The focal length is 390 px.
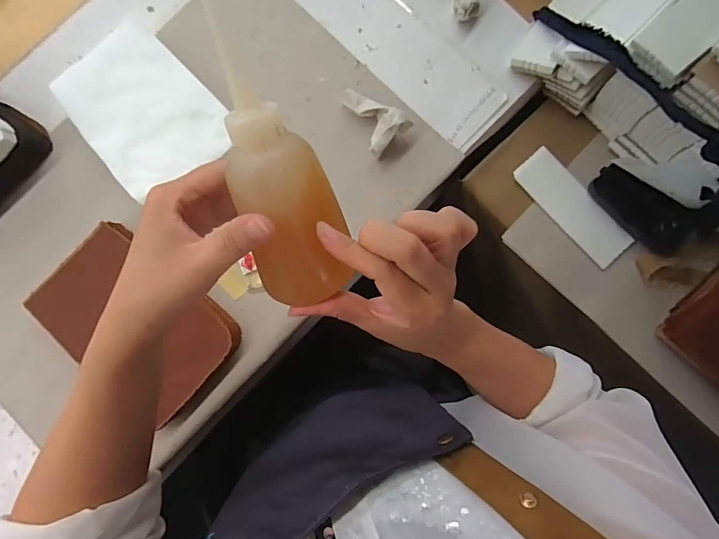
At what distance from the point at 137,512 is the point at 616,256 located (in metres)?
0.53

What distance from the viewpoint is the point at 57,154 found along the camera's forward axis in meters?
0.47

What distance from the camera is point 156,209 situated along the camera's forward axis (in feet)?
0.77

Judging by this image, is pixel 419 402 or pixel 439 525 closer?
pixel 439 525

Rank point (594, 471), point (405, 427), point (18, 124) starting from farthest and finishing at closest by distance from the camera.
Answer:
point (18, 124)
point (405, 427)
point (594, 471)

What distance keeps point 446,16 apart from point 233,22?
25.0 centimetres

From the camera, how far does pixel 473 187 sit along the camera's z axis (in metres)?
0.47

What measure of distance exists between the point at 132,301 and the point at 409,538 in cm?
22.5

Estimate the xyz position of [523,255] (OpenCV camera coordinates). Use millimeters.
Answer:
(194, -17, 460)

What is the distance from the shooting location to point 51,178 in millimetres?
463

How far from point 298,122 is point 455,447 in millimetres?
378

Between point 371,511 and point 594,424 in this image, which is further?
point 594,424

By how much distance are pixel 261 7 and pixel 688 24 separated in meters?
0.45

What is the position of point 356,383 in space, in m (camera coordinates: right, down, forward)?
(-0.003, 0.163, 0.556)

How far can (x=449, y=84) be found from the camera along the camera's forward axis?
18.11 inches

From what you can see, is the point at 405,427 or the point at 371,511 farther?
the point at 405,427

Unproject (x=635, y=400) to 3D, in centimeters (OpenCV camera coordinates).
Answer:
(25.3, 12.0, 35.2)

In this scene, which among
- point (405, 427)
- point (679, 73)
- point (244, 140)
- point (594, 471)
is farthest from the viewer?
point (679, 73)

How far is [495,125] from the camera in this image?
45.8cm

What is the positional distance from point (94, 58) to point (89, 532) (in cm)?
46.0

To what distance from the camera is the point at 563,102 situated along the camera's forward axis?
18.40 inches

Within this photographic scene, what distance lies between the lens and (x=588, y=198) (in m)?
0.45

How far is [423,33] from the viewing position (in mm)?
465
